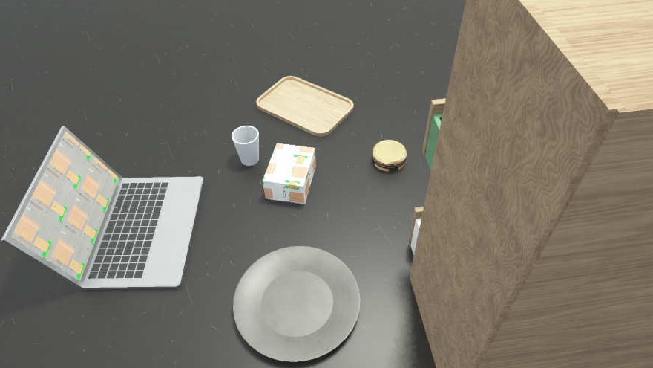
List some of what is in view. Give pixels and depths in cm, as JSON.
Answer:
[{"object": "plate", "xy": [296, 303], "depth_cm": 96.5}, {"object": "tray", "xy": [305, 105], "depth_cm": 137.2}, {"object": "can", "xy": [389, 155], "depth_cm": 118.9}, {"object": "cup", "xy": [247, 149], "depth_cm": 117.4}]

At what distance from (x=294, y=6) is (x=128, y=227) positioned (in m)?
1.046

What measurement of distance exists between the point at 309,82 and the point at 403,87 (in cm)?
27.9

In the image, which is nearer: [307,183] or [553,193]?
[553,193]

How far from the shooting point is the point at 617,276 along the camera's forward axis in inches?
20.71

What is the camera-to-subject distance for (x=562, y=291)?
0.533 meters

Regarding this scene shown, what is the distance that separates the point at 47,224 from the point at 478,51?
0.861 meters

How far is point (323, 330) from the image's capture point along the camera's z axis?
36.36 inches

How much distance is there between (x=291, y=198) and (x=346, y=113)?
334mm

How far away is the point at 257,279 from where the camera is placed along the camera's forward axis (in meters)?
0.994

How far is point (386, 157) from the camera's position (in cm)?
118.6

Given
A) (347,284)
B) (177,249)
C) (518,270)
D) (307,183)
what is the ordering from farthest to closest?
(307,183), (177,249), (347,284), (518,270)

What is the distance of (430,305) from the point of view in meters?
0.870

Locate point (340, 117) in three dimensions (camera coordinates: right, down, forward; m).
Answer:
(0.037, -0.180, 1.322)

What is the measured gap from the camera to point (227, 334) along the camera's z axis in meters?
0.929

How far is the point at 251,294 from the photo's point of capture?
974 millimetres

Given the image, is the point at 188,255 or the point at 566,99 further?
the point at 188,255

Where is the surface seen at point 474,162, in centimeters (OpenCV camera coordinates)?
(17.8, -2.6, 58.6)
